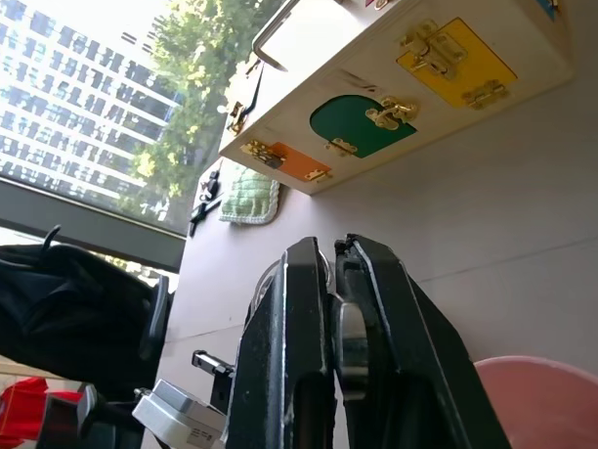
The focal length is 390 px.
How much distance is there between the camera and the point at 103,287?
0.851 meters

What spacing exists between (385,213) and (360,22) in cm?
17.5

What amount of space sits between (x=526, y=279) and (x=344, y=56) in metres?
0.190

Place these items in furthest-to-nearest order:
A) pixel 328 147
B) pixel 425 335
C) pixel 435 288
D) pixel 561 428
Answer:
pixel 328 147 > pixel 435 288 > pixel 561 428 > pixel 425 335

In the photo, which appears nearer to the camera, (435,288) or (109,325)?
(435,288)

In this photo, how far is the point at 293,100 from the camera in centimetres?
30.5

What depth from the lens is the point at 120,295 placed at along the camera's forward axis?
861mm

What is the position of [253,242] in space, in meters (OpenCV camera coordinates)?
(-0.066, 0.026, 0.571)

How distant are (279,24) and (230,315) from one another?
1.276ft

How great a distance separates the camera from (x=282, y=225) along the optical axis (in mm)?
515

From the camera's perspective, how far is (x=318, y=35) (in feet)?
0.954

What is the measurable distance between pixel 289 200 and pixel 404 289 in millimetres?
445

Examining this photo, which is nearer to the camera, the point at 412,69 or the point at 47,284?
the point at 412,69

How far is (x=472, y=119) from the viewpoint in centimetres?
29.9

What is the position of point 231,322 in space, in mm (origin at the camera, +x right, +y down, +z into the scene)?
(-96, 140, 551)

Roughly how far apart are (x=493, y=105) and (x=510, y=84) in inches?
0.82

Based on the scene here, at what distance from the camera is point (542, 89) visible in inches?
10.51

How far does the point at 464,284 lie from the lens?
0.284m

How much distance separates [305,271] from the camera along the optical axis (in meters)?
0.075

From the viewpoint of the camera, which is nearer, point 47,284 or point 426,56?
point 426,56

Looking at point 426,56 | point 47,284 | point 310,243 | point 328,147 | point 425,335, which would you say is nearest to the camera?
point 425,335

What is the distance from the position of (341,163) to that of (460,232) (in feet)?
0.440

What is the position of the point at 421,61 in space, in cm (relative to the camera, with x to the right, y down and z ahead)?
(8.1, -10.8, 25.5)
